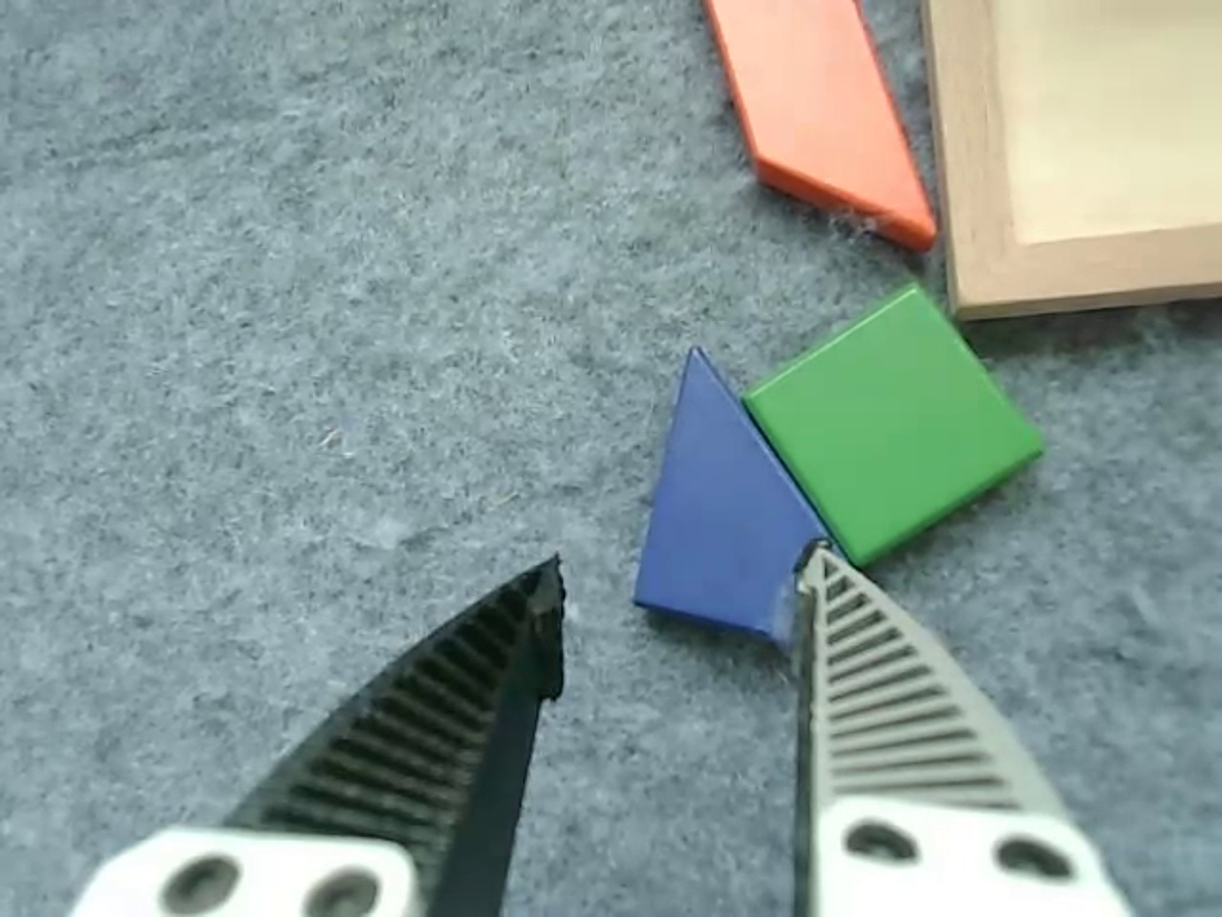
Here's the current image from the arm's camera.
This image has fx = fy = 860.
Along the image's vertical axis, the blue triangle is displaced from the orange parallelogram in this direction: down.
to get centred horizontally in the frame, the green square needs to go left.
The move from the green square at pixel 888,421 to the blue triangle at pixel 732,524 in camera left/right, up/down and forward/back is 2.5 centimetres to the left, 1.7 centimetres down and 0.3 centimetres forward.
